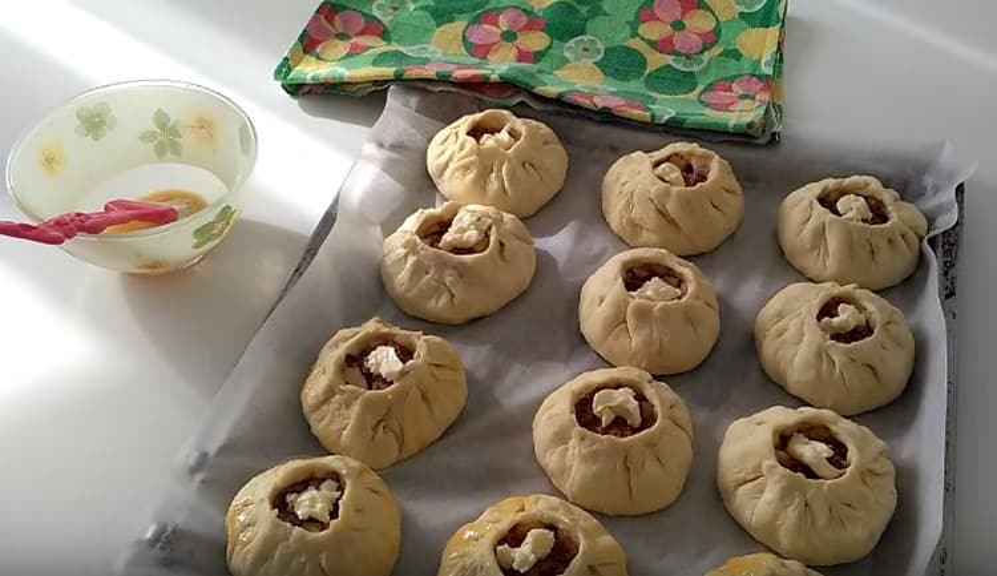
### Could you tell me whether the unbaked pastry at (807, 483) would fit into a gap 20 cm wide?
yes

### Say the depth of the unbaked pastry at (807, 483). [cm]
88.1 cm

